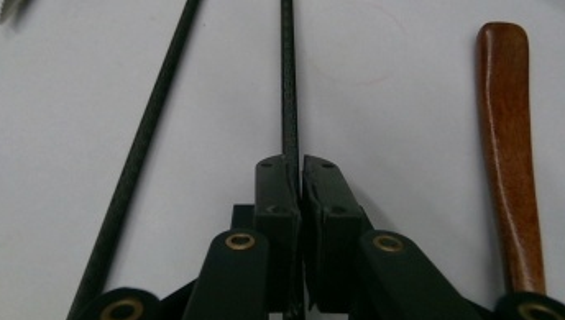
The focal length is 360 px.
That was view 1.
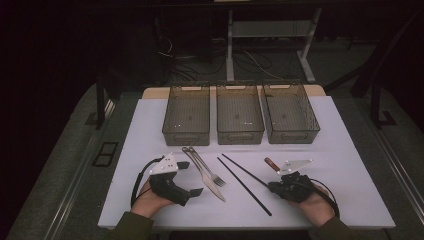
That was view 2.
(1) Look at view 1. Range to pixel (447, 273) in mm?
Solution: 107 mm
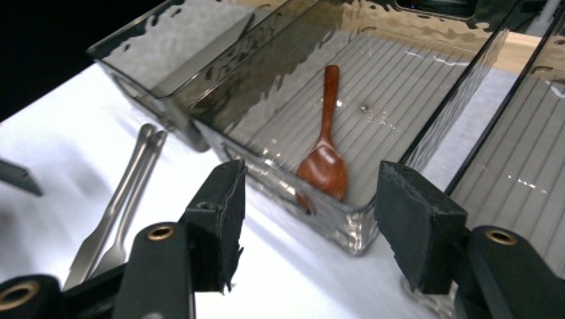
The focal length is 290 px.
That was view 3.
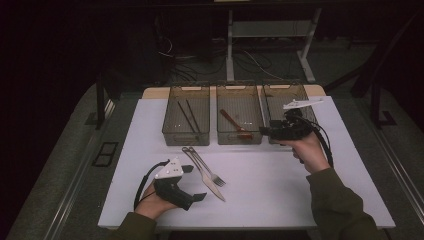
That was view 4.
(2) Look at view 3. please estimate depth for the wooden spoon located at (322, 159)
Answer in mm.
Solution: 235 mm
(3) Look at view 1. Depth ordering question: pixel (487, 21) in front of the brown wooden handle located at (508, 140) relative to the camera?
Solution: No
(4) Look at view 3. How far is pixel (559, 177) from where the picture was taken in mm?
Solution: 207 mm
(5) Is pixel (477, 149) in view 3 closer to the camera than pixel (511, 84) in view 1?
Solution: No
